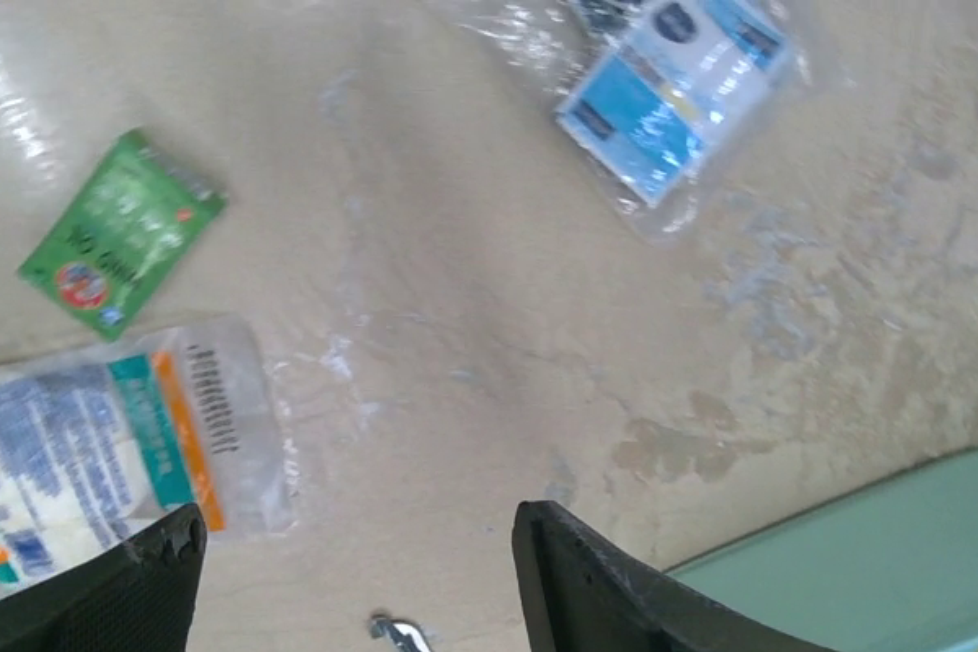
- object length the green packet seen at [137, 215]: 6 centimeters.
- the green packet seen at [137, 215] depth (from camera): 21 centimeters.
